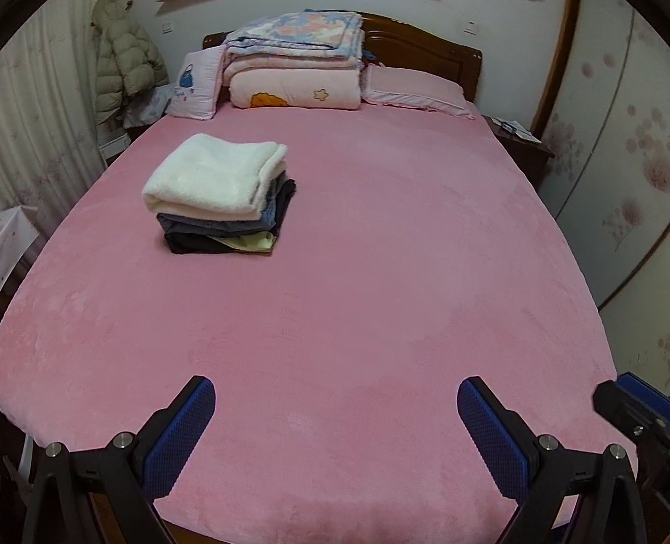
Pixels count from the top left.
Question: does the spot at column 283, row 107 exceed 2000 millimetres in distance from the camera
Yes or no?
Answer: No.

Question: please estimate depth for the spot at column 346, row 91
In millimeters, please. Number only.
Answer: 1142

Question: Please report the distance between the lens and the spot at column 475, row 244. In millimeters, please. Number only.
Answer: 650

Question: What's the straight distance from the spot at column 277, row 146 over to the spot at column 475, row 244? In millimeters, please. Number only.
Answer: 536

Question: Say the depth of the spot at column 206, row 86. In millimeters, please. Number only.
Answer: 1056

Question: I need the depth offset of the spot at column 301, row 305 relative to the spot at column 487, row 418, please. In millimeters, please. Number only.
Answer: 429

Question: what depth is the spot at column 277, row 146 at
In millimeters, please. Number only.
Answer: 652

